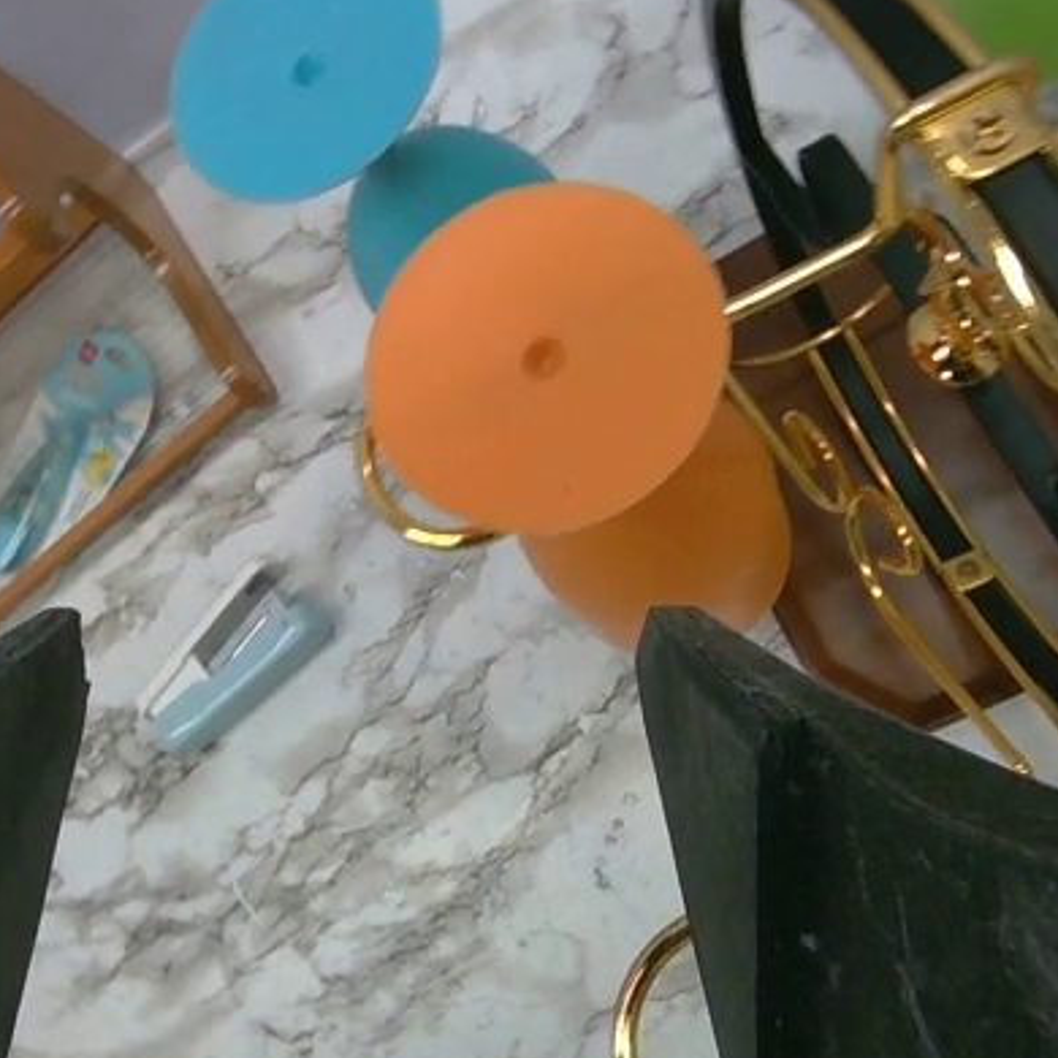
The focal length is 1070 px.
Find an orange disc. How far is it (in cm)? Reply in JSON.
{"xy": [549, 335], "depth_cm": 21.6}
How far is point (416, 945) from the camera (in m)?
0.481
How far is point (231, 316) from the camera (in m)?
0.587
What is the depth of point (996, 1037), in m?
0.064
